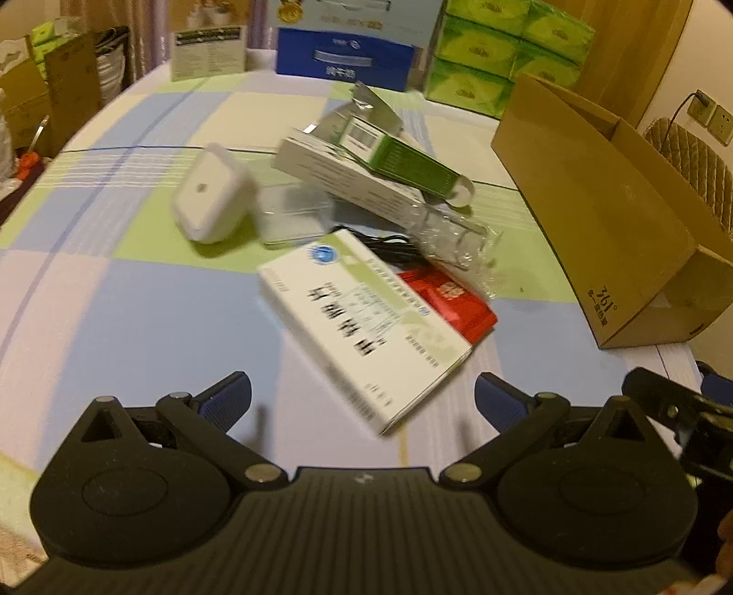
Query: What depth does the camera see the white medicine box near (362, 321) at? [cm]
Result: about 18.8 centimeters
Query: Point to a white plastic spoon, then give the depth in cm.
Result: not found
